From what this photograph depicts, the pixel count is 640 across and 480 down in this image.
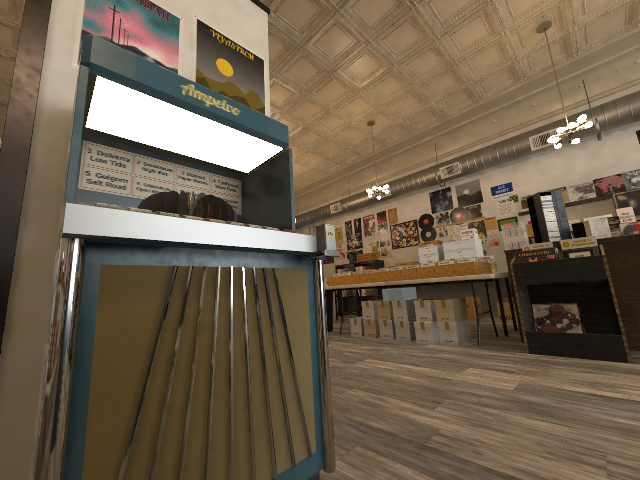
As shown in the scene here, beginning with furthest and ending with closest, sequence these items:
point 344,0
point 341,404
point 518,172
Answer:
point 518,172 > point 344,0 > point 341,404

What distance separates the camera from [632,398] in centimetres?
148.9

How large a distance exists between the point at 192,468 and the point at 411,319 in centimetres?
320.9

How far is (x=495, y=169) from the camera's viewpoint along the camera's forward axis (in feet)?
17.673

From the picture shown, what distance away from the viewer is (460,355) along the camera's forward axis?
2594 mm

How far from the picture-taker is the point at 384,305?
3716 mm

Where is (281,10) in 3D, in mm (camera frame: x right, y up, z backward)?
(-429, 2555, -3084)

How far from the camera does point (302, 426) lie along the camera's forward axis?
0.919 metres

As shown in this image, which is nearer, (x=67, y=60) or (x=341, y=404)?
(x=67, y=60)

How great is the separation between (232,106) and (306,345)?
97.0cm

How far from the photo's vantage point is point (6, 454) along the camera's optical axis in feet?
2.857

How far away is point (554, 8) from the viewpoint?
10.587 feet

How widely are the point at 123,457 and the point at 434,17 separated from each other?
445.2 centimetres

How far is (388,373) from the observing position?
7.148 feet

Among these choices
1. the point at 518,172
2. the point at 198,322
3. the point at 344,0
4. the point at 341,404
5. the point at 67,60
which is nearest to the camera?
the point at 198,322

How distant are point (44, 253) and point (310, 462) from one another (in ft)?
3.915

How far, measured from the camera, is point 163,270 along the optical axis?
711 millimetres

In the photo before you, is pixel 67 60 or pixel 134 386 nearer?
pixel 134 386

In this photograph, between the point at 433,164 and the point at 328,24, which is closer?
the point at 328,24

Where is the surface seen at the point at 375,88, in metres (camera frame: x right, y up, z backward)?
(0.876, 2.390, -4.372)

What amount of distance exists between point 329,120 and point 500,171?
11.208 feet

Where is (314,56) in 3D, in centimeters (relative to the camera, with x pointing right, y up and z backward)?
(-7.3, 244.0, -368.5)

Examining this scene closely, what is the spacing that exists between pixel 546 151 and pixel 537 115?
0.676 m
